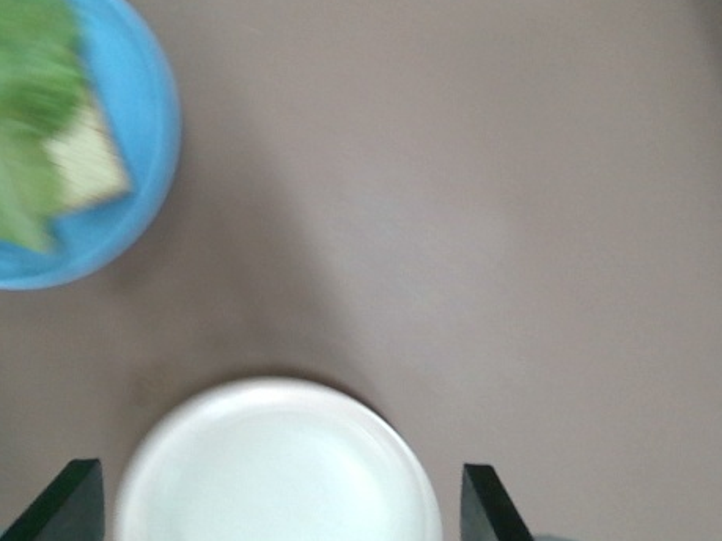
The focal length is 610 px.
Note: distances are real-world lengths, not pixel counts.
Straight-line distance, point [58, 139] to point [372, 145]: 19.3 cm.
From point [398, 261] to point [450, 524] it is 18.0 cm.
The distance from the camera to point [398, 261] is 39.8 cm.
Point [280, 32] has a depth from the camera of 38.2 cm.
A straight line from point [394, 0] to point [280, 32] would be 7.5 cm long.
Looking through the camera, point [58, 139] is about 35.7 cm away.
